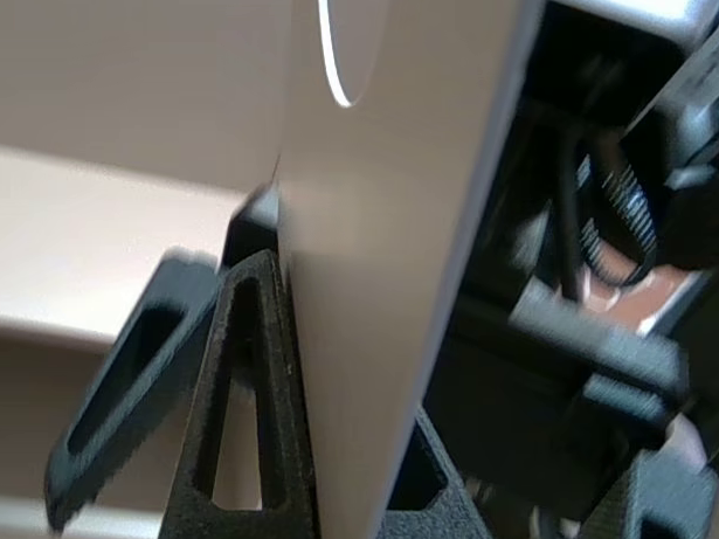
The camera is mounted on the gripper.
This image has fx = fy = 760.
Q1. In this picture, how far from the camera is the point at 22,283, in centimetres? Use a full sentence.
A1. The z-distance from the camera to the point at 22,283 is 85.6 centimetres.

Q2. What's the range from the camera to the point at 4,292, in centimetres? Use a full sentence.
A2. The point at 4,292 appears at a camera distance of 83.1 centimetres.

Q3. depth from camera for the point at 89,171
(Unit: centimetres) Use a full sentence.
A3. In camera coordinates, the point at 89,171 has a depth of 110.2 centimetres.

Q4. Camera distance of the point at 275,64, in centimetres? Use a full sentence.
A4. Measured from the camera, the point at 275,64 is 106.7 centimetres away.

